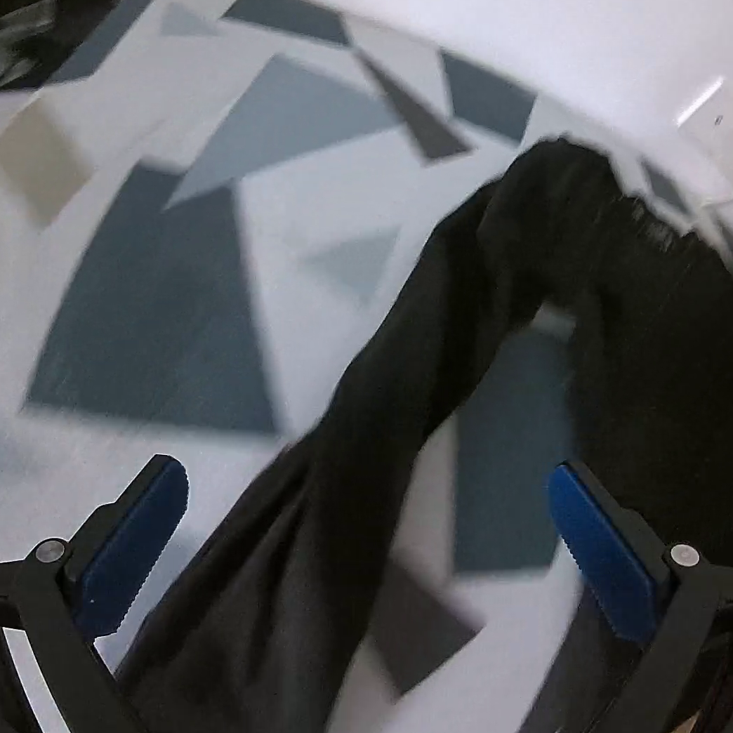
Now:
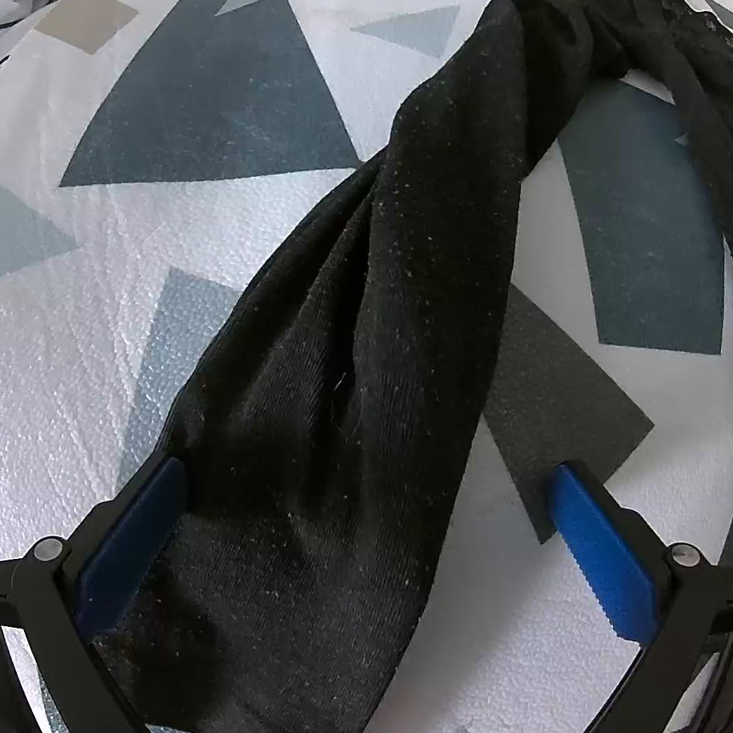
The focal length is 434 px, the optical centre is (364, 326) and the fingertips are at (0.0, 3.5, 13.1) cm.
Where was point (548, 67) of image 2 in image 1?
[463, 342]
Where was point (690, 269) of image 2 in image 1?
[540, 508]
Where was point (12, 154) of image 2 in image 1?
out of view
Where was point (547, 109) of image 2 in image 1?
[452, 388]
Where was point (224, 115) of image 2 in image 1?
[173, 358]
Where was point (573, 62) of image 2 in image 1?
[487, 331]
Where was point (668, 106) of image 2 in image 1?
[565, 346]
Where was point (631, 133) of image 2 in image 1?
[523, 384]
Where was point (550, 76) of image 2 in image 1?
[463, 353]
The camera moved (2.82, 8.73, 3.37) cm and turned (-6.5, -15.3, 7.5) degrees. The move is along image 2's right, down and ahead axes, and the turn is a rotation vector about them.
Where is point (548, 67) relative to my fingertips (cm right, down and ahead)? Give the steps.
Match in image 1: (463, 342)
Lens distortion: too large to triangulate
Depth by eye ≈ 14.2 cm
Right of the camera ≈ 7.5 cm
Down from the camera ≈ -10.6 cm
Offset = (right, down, depth) − fingertips = (7.5, -10.6, 14.2) − (0.0, 3.5, 13.1) = (7.5, -14.1, 1.1) cm
Between the fingers? no
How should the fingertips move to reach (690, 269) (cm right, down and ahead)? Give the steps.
Match in image 1: (540, 508)
Lens distortion: too large to triangulate
Depth by eye ≈ 14.2 cm
Right of the camera ≈ 13.6 cm
Down from the camera ≈ -2.4 cm
Offset = (right, down, depth) − fingertips = (13.6, -2.4, 14.2) − (0.0, 3.5, 13.1) = (13.6, -5.9, 1.1) cm
Between the fingers? no
